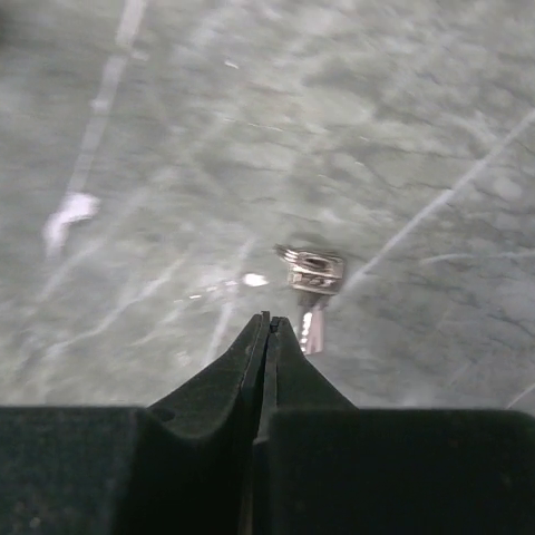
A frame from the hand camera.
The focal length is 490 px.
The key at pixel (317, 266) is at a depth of 18.7 cm.
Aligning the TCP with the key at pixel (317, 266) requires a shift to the right.
